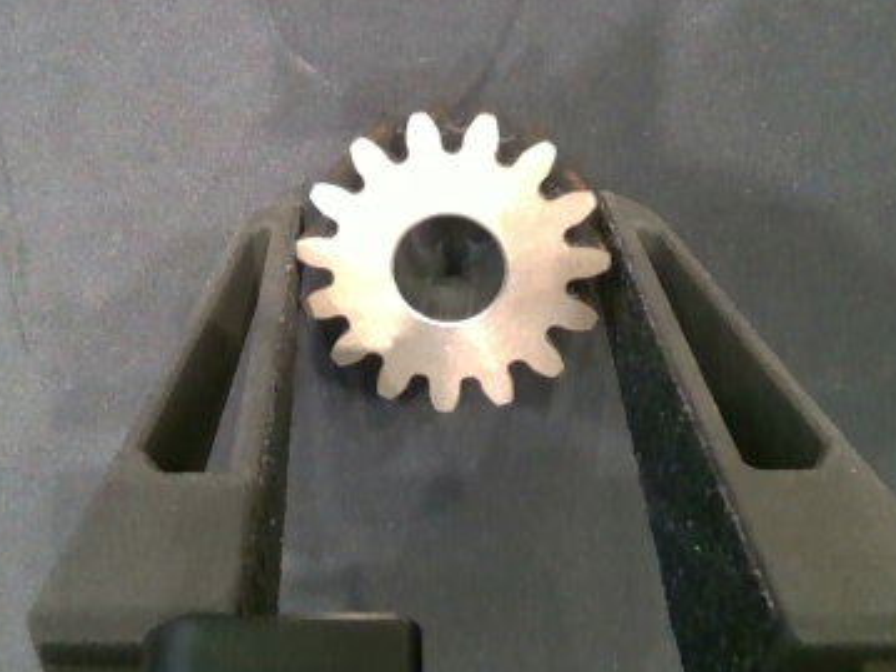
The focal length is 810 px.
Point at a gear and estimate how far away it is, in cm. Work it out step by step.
Pixel: (450, 191)
Edges: (424, 373), (488, 116)
Size in pixels = √((488 - 424)² + (373 - 116)²) = 265 px
Real size ≈ 3.8 cm
Distance = focal length × real size / size in pixels = 810 × 3.8 / 265 = 11.6 cm
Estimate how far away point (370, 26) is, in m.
0.124
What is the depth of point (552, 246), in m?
0.112
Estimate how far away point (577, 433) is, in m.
0.139
